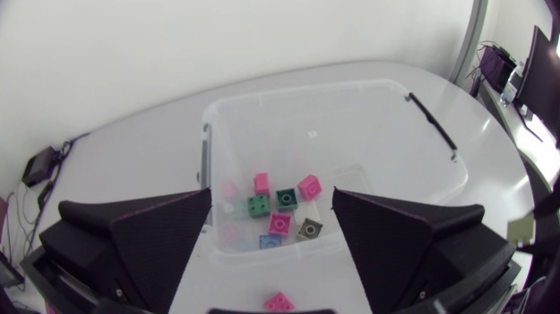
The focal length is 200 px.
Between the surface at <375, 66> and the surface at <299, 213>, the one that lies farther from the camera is the surface at <375, 66>.
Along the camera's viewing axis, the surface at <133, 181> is 36.4 centimetres out.
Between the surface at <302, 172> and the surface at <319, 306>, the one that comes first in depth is the surface at <319, 306>.
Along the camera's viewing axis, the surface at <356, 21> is 51.6 centimetres out.
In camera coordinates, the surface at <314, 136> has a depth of 30.5 centimetres.
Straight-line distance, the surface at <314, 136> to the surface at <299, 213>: 12.8 centimetres.
